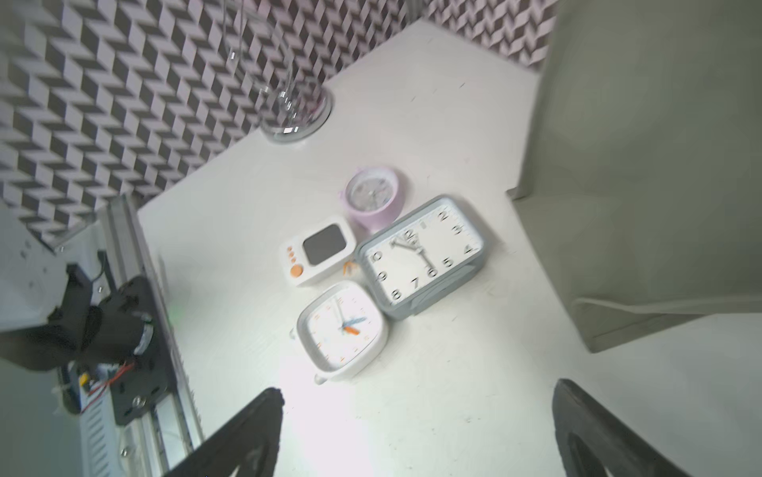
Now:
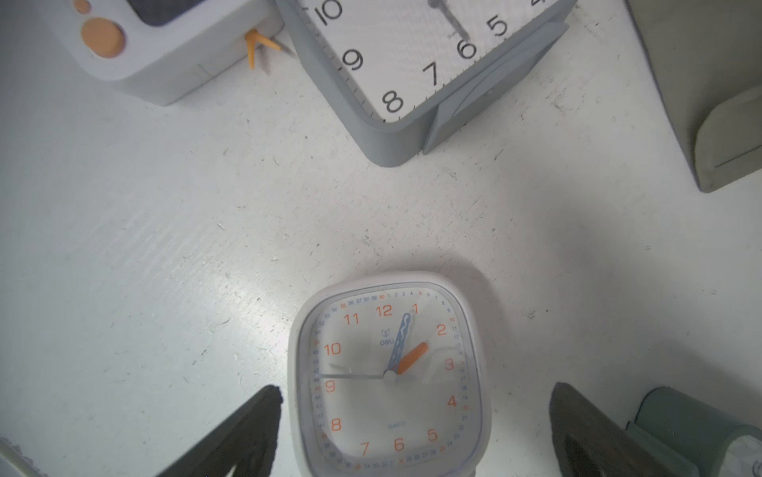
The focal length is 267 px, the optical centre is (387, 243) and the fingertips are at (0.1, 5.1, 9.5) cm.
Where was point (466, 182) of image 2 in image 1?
[435, 332]
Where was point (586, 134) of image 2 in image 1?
[508, 310]
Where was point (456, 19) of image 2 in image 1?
[428, 259]
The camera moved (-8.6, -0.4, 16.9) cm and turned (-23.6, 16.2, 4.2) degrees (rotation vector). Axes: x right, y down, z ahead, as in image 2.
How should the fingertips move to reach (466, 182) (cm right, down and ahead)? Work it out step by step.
Same point in image 1: (435, 332)
Lens distortion: small
Corrected for the turn = (435, 332) rotated by (23.6, -16.2, -4.2) degrees = (360, 217)
Shift in x = 360 - 466 = -106 px
Pixels from centre = 360 - 387 = -27 px
Depth = (focal length * move right - pixels from centre * move ahead) / shift = (267 * (-8.6) - (-27) * 16.9) / (-106) = (-2296.2 - (-456.3)) / (-106) = -1839.9 / (-106) = 17.4 cm
Right of the camera: about 5.1 cm
Down from the camera: about -3.7 cm
From the fingertips = (right, down, depth) - fingertips = (5.1, -3.7, 17.4) - (0.1, 5.1, 9.5) = (5.0, -8.8, 7.9) cm
Would closing now pinch that exact spot? no
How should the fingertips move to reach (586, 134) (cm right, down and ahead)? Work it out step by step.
Same point in image 1: (508, 310)
Lens distortion: small
Corrected for the turn = (508, 310) rotated by (23.6, -16.2, -4.2) degrees = (424, 191)
Shift in x = 424 - 586 = -162 px
Pixels from centre = 424 - 387 = 37 px
Depth = (focal length * move right - pixels from centre * move ahead) / shift = (267 * (-8.6) - 37 * 16.9) / (-162) = (-2296.2 - 625.3) / (-162) = -2921.5 / (-162) = 18.0 cm
Right of the camera: about 13.4 cm
Down from the camera: about -6.9 cm
From the fingertips = (right, down, depth) - fingertips = (13.4, -6.9, 18.0) - (0.1, 5.1, 9.5) = (13.3, -12.0, 8.5) cm
Would closing now pinch that exact spot? no
